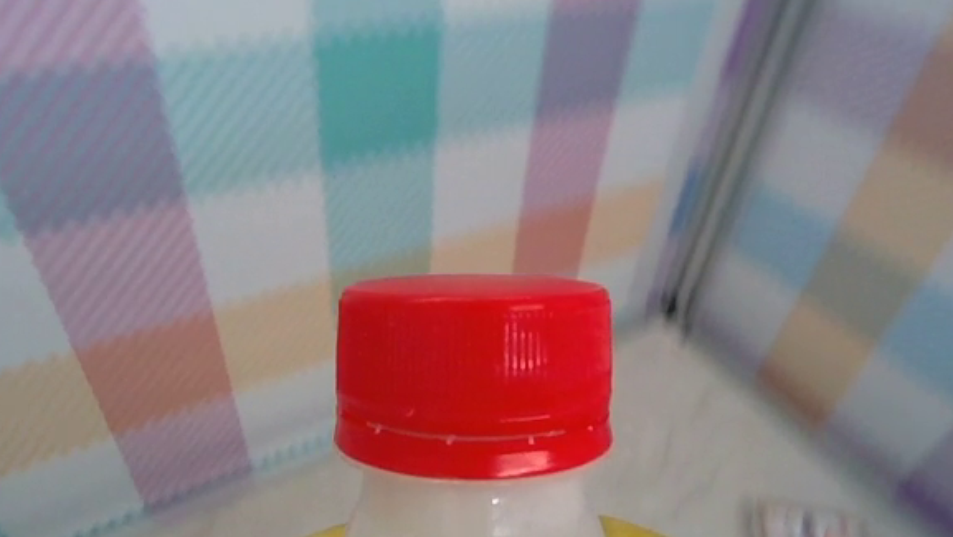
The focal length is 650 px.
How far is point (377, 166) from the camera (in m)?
0.453
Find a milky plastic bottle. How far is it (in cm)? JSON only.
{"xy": [474, 377], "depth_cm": 5.9}
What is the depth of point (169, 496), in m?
0.532
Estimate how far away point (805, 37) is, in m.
0.573
